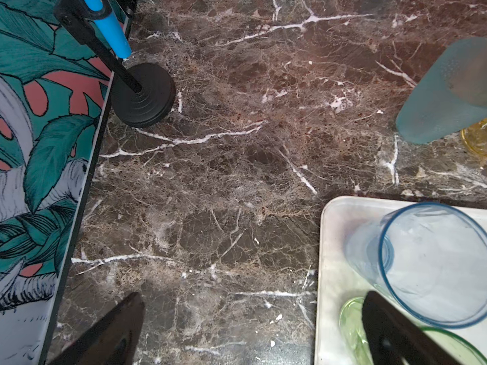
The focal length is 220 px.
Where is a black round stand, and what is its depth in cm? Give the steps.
Location: (141, 109)
Opposite edges: (113, 108), (174, 82)
Apparent size = √((174 − 113)² + (108 − 82)²) = 66 px
Physical size ≈ 11.2 cm
Distance from the camera = focal length × physical size ÷ apparent size = 220 × 11.2 ÷ 66 = 37.3 cm
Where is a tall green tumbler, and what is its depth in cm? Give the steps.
Location: (476, 78)
Opposite edges: (440, 56), (474, 122)
Apparent size = √((474 − 440)² + (122 − 56)²) = 74 px
Physical size ≈ 7.4 cm
Distance from the camera = focal length × physical size ÷ apparent size = 220 × 7.4 ÷ 74 = 22.0 cm
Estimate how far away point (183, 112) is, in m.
0.384
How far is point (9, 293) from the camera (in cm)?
31.8
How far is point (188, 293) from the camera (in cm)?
31.5
